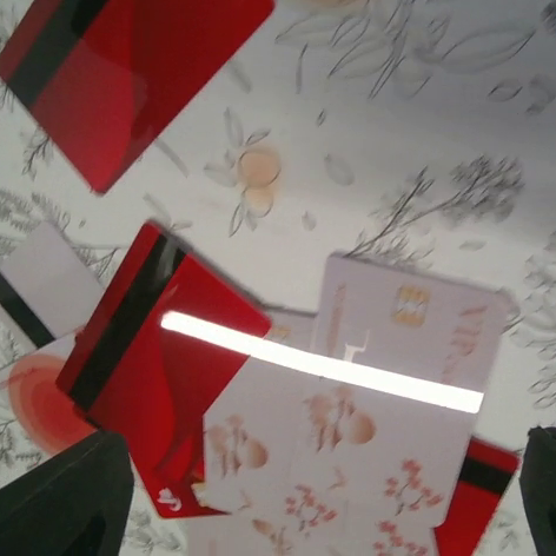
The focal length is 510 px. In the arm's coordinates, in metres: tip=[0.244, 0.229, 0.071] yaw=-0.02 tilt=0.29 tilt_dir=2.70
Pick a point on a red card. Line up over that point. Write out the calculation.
Red card: at (112, 54)
Spot straight below the gripper: (390, 323)
Error right in the picture ≈ -0.084 m
Error up in the picture ≈ 0.079 m
Picture right, in the arm's axes = (cos(yaw), sin(yaw)) = (cos(-0.02), sin(-0.02)) = (1.000, -0.020)
Picture up, in the arm's axes = (-sin(yaw), cos(yaw)) = (0.020, 1.000)
Move = error right · picture right + error up · picture up = -0.084 · (1.000, -0.020) + 0.079 · (0.020, 1.000) = (-0.082, 0.081) m
New position = tip + move = (0.244, 0.229) + (-0.082, 0.081) = (0.162, 0.310) m
Distance to move = √((-0.082)² + 0.081²) = 0.115 m
Already lined up (within 0.02 m)? 0.115 ≥ 0.02, so no
